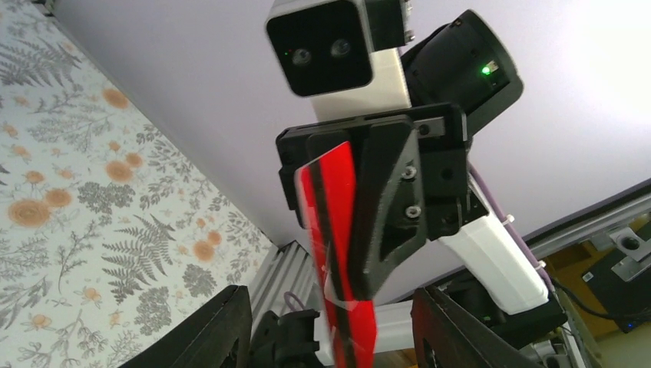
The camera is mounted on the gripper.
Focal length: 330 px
true distance the point at (540, 98) to the point at (290, 332) - 56 cm
the point at (290, 332) observed depth - 48 cm
viewer distance to the point at (199, 350) - 7 cm
extra depth of the point at (573, 218) over the point at (443, 140) - 47 cm
farther of the point at (181, 32) and the point at (540, 98) - the point at (181, 32)
